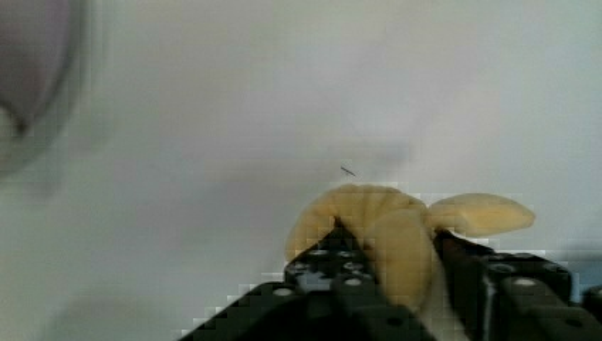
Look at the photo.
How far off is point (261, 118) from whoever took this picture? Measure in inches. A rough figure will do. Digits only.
10

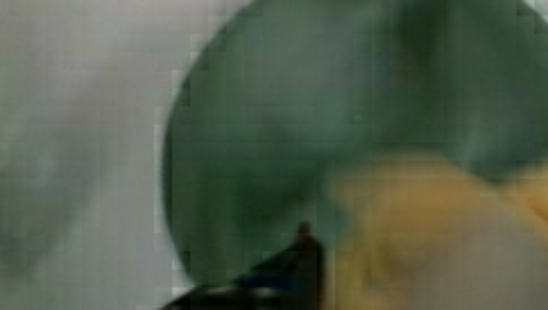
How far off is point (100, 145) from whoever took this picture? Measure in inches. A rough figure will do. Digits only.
10

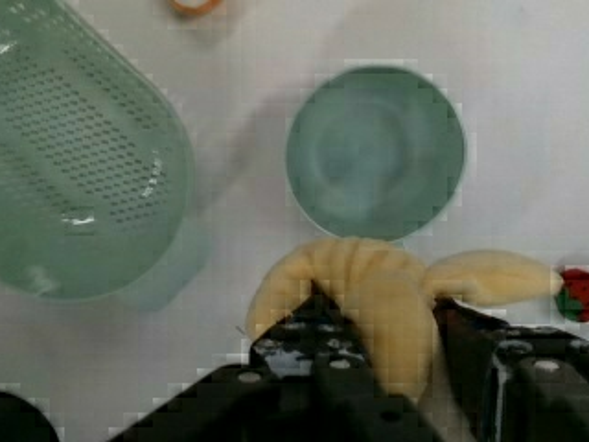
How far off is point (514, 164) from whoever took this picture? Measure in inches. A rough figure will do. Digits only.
17

